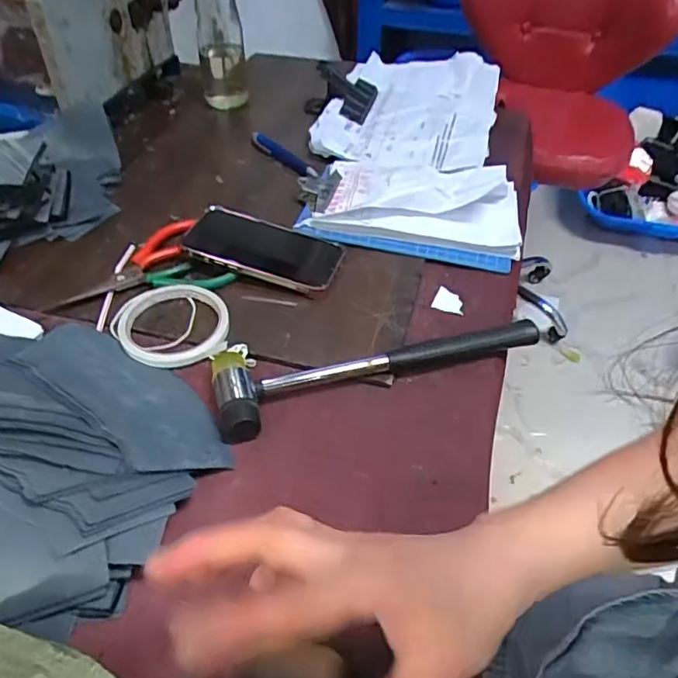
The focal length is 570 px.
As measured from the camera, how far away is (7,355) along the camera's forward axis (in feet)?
1.414

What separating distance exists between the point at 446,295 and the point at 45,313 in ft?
1.194

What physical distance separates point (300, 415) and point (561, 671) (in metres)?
0.246

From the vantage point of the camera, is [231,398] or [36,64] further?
[36,64]

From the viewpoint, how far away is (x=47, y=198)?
0.576 metres

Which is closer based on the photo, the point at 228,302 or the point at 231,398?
the point at 231,398

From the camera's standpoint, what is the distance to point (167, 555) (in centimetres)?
23.5

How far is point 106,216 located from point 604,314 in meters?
1.354

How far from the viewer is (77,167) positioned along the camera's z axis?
0.622 metres

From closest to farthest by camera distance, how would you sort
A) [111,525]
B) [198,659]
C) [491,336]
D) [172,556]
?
[198,659] < [172,556] < [111,525] < [491,336]

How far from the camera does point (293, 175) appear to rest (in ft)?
2.492

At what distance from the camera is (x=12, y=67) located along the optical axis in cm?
61.8

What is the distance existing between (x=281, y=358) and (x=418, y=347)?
11.3cm

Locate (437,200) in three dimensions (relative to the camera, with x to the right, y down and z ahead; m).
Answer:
(0.102, -0.143, 0.592)

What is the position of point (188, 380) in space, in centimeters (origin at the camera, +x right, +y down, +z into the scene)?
(-12.3, 3.4, 46.5)

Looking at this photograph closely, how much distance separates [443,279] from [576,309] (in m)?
1.156

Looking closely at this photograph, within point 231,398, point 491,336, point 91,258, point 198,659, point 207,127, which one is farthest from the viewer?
point 207,127

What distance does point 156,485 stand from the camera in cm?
36.6

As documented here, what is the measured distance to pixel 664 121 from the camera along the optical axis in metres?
1.849

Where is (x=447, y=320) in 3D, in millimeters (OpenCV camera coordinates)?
(98, -16, 513)

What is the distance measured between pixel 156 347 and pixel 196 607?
0.989 feet

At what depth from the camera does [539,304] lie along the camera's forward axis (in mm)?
1461

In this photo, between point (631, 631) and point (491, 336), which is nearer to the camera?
point (631, 631)
